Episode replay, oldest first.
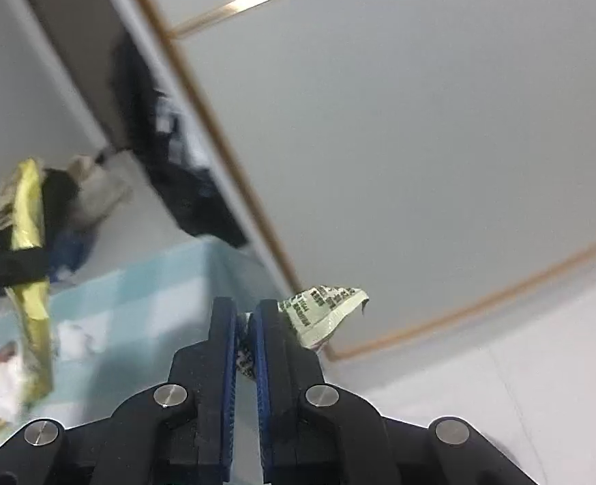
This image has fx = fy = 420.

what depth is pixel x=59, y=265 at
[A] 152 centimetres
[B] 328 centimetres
[A]

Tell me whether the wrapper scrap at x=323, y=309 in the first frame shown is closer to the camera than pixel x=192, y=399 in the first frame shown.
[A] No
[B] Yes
[A]

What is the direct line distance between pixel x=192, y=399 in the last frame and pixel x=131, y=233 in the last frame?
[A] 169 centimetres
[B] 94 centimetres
[A]

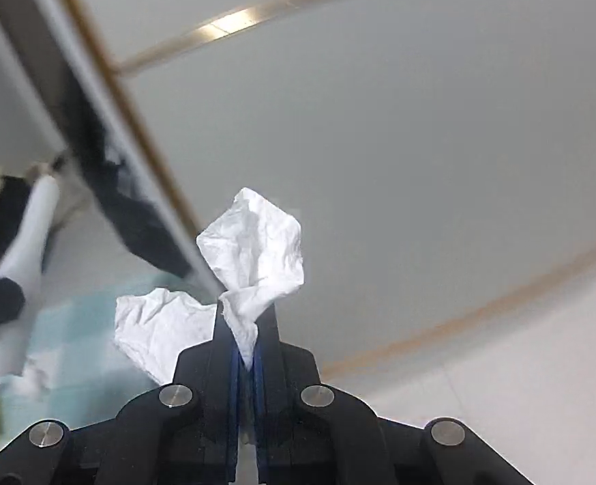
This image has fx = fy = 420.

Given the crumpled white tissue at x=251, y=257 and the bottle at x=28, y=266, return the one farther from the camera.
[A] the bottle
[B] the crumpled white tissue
[A]

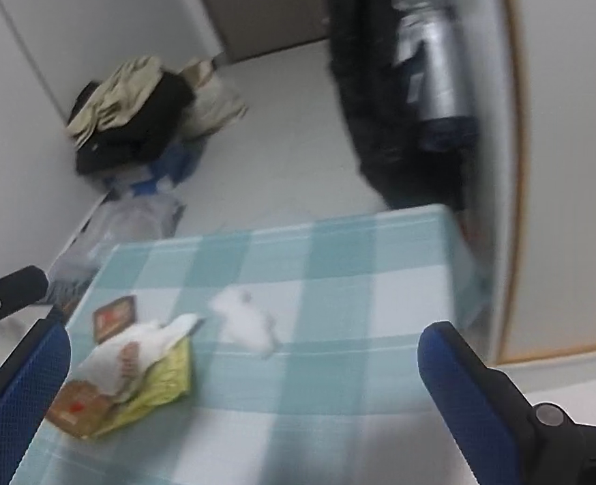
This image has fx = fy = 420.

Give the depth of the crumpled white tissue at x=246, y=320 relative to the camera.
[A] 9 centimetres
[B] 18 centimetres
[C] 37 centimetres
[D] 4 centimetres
[C]

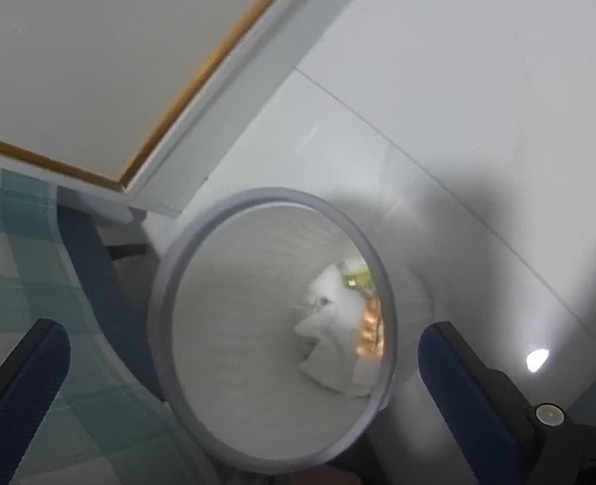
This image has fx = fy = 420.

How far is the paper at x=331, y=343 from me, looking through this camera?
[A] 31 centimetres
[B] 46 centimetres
[B]

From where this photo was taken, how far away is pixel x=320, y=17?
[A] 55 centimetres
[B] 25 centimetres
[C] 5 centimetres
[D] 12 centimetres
[A]

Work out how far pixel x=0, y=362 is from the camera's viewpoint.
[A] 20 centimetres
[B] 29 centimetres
[B]

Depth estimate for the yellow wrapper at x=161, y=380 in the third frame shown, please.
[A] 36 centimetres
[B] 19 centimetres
[A]

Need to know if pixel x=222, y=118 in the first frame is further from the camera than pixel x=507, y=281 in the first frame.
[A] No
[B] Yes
[A]

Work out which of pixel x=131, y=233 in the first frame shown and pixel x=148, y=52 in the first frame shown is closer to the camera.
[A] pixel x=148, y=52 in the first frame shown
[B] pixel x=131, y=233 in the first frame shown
[A]

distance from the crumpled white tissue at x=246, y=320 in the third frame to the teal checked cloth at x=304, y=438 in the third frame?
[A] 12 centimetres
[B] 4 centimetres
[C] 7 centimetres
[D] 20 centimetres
[A]

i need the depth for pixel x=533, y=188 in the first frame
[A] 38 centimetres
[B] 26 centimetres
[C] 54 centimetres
[C]

